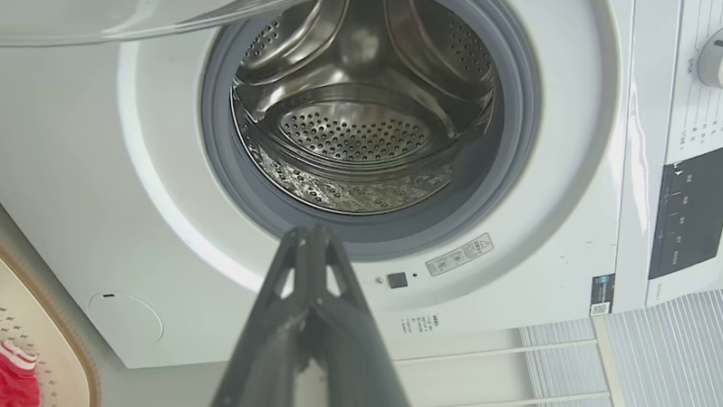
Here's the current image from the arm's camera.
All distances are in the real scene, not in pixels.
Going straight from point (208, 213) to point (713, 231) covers 58.4 centimeters.
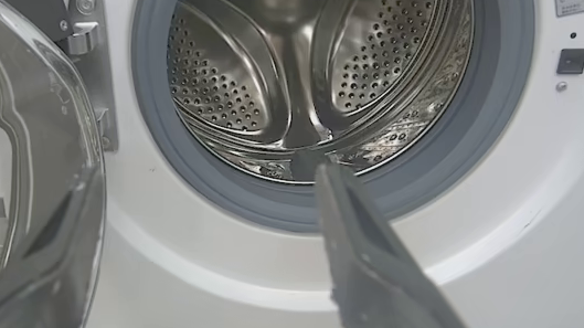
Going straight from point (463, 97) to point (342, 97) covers 35.5 centimeters.
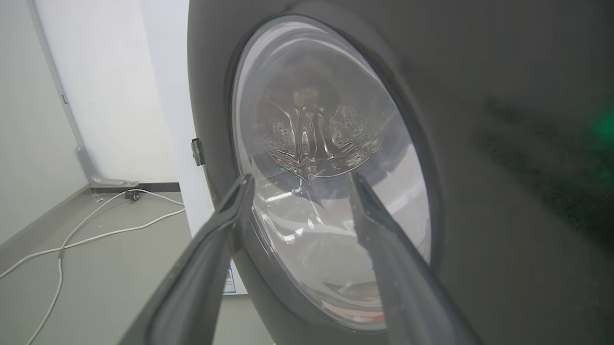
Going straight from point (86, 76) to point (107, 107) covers 12.9 centimeters.
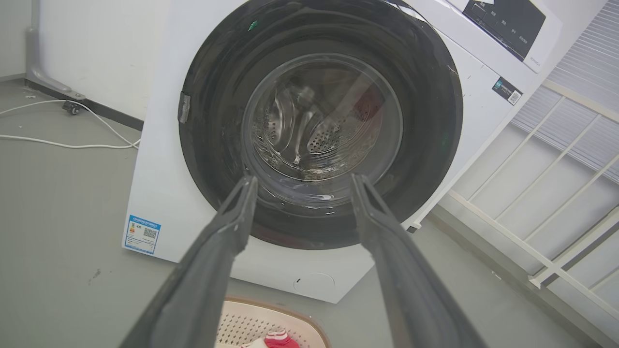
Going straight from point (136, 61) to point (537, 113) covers 215.8 centimeters.
